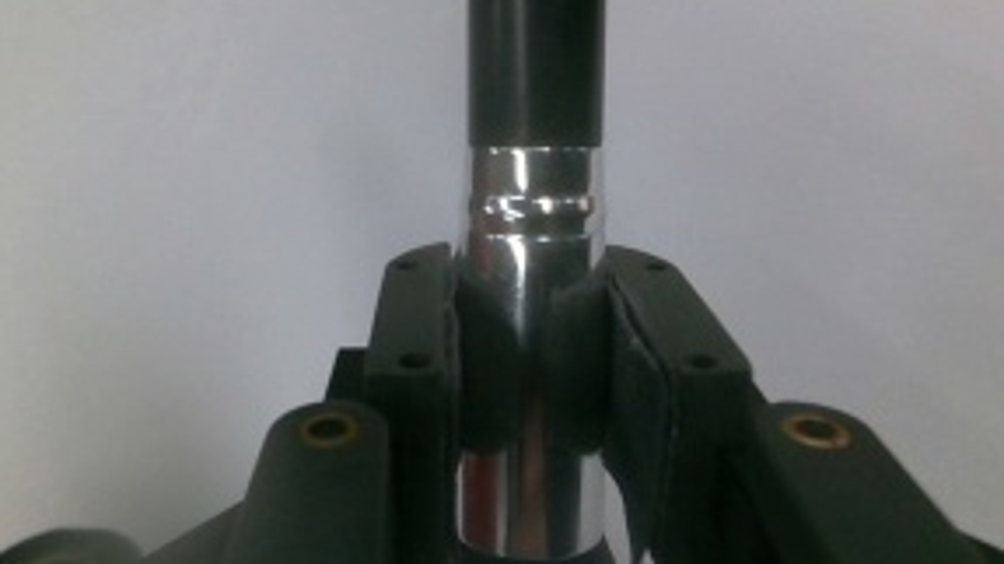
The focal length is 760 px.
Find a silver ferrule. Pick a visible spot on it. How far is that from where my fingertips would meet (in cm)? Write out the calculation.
Where the fingertips would meet: at (516, 305), depth ≈ 11.2 cm
Silver ferrule: at (533, 292), depth ≈ 7.8 cm
Forward = object depth - fingertip depth = 7.8 - 11.2 = -3.4 cm
Right of the fingertips ≈ -0.1 cm
Down from the fingertips ≈ -0.3 cm
Distance = √(forward² + right² + down²) = √((-3.4)² + (-0.1)² + (-0.3)²) = 3.4 cm
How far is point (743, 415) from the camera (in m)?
0.071
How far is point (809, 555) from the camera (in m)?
0.055
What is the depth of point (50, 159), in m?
0.246
